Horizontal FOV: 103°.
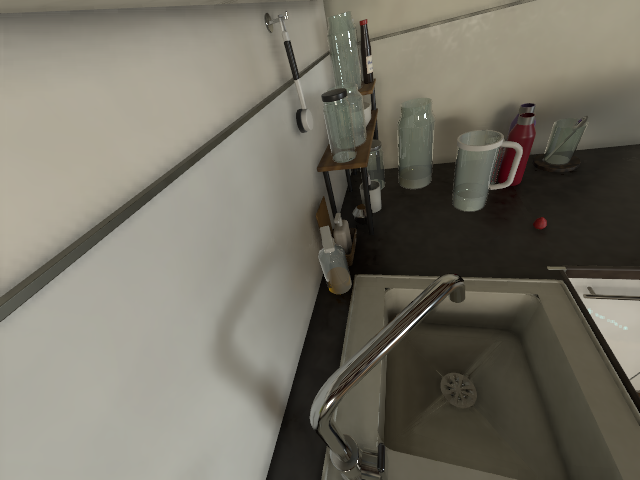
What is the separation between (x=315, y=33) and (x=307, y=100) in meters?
0.282

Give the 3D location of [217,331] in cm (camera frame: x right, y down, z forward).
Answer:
(-14.1, 12.5, 35.2)

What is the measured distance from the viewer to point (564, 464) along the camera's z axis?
0.503 meters

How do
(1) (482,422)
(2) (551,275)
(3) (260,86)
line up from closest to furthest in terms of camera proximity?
(3) (260,86) < (1) (482,422) < (2) (551,275)

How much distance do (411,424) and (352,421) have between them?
20.5cm

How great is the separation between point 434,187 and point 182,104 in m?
0.952

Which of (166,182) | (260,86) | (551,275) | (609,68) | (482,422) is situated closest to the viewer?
(166,182)

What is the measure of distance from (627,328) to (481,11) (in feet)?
3.522

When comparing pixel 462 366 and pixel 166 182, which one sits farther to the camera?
pixel 462 366

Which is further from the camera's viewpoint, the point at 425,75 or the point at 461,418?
the point at 425,75

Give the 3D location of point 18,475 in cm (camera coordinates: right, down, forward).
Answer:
(-20.0, 15.6, 17.0)

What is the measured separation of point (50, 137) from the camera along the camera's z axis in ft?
0.636

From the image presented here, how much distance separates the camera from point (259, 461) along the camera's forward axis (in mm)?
447

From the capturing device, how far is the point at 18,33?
17.8 cm

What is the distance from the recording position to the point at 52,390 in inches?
7.35

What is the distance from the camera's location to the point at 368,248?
2.794 ft

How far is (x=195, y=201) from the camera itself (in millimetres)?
318

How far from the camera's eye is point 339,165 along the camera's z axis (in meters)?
0.728

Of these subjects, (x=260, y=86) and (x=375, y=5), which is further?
(x=375, y=5)

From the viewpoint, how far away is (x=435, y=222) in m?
0.874

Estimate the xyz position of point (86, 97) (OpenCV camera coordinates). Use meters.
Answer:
(-0.197, -0.120, 0.216)

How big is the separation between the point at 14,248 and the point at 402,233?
84.9 centimetres

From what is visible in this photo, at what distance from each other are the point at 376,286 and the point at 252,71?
0.576 m
